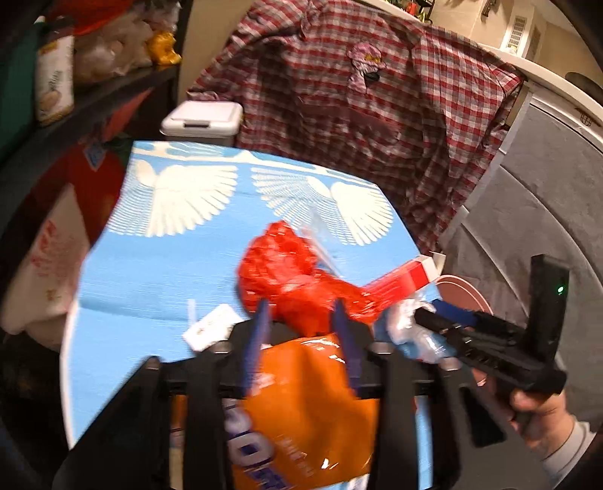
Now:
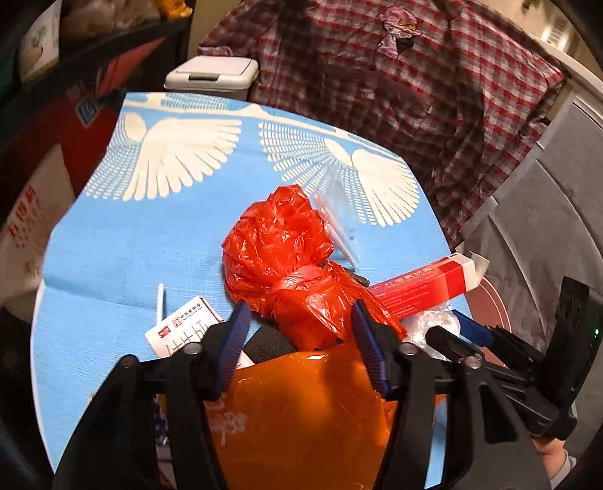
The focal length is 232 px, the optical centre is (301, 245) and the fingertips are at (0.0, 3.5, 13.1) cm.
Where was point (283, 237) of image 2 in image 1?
[279, 257]
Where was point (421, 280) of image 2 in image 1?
[391, 279]
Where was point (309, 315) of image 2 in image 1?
[305, 308]
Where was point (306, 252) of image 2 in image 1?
[298, 265]
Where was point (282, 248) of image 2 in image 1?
[280, 265]
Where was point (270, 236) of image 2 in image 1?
[270, 258]
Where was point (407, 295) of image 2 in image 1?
[382, 291]
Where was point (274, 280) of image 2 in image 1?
[277, 287]
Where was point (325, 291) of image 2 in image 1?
[315, 290]
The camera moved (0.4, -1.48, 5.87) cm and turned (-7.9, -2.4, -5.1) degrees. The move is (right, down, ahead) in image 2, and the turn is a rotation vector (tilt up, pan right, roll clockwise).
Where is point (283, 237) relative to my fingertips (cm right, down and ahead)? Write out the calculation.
Match in image 1: (279, 257)
Lens distortion: too large to triangulate
Depth by eye: about 13.8 cm
Right of the camera = (x - centre x) * depth / focal length = (283 - 301) * 13.8 / 232 = -1.1 cm
Down from the camera = (y - centre y) * depth / focal length = (237 - 245) * 13.8 / 232 = -0.5 cm
Offset = (right, down, depth) - fingertips = (-1.1, -0.5, 13.8) - (0.0, 3.5, 13.1) = (-1.1, -4.0, 0.7) cm
Between the fingers? no
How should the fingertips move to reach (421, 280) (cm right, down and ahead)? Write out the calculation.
Match in image 1: (391, 279)
Lens distortion: large, but it mostly cancels out here
Without the rotation = (391, 279) rotated by (7.9, 2.4, 5.1) degrees = (399, 255)
Shift in y = 255 - 280 = -25 px
Pixels from centre = 255 - 245 = 10 px
Depth = (focal length * move down - pixels from centre * move ahead) / shift = (232 * (-1.48) - 10 * 5.87) / (-25) = (-343.36 - 58.7) / (-25) = -402.06 / (-25) = 16.1 cm
Right of the camera: about 9.2 cm
Down from the camera: about 2.7 cm
Offset = (right, down, depth) - fingertips = (9.2, 2.7, 16.1) - (0.0, 3.5, 13.1) = (9.2, -0.8, 3.0) cm
Between the fingers? no
